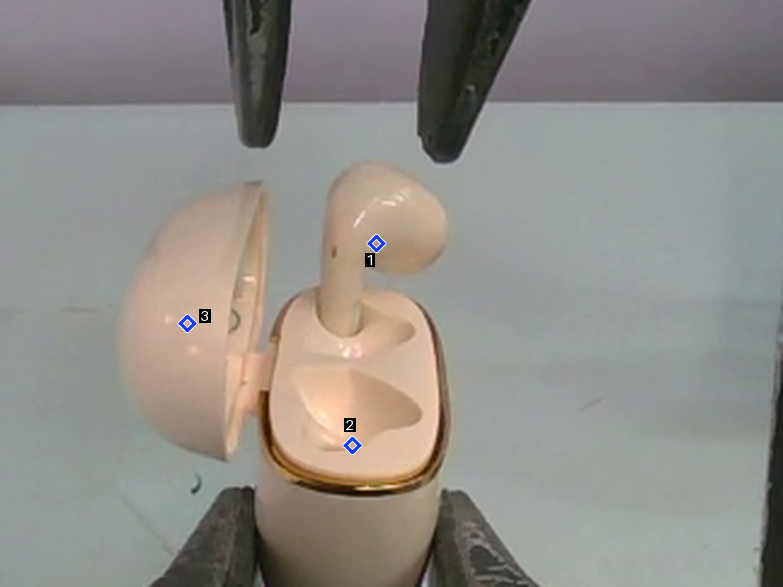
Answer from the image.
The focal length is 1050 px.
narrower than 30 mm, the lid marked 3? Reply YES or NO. YES.
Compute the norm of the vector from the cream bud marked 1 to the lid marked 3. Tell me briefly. About 41 mm apart.
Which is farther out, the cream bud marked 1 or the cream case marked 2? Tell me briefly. The more distant is the cream bud.
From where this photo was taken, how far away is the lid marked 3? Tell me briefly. 111 mm or so.
